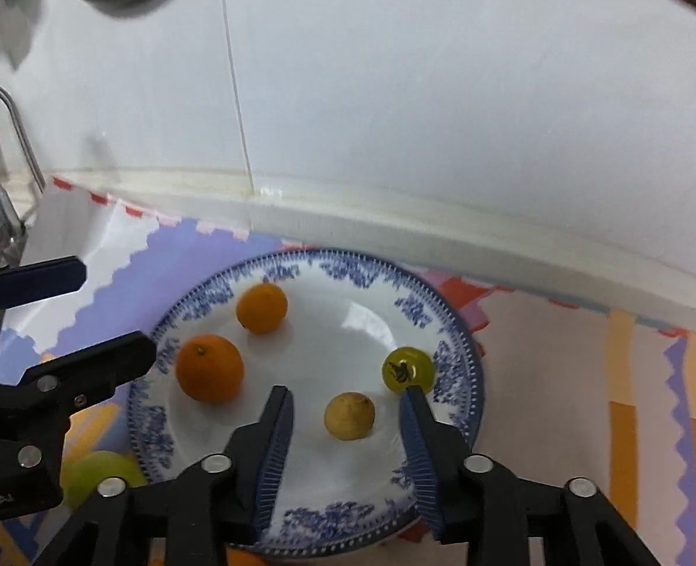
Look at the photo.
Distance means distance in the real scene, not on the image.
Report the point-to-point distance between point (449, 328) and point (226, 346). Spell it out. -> Fourteen centimetres
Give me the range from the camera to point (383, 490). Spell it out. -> Sixteen centimetres
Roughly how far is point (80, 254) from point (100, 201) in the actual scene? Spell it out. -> Six centimetres
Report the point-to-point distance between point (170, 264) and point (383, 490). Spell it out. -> Twenty-six centimetres
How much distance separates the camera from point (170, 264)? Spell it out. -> Thirty centimetres
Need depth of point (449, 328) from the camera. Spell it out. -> Twenty-three centimetres
